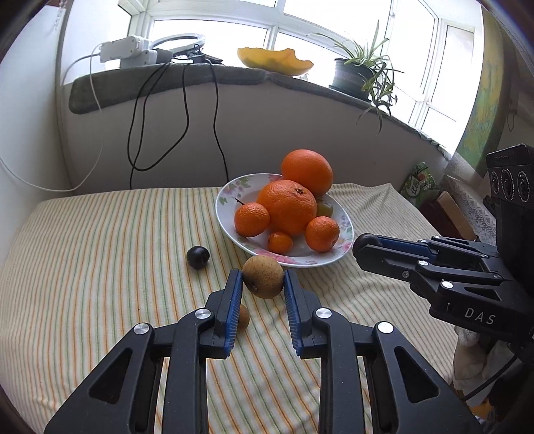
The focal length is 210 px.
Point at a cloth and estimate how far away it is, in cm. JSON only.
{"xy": [93, 265], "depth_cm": 16.6}
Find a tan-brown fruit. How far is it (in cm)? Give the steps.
Position in the image: (262, 271)
Edge pixels: (262, 255), (262, 298)
Size in pixels = 298 - 255 = 43 px
Actual size ≈ 2.5 cm
Depth = focal length · actual size / size in pixels = 210 · 2.5 / 43 = 12.2 cm
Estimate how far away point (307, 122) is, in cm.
44.8
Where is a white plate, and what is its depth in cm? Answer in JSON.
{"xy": [245, 189], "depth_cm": 28.8}
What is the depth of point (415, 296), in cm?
21.4
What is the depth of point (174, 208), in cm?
26.1
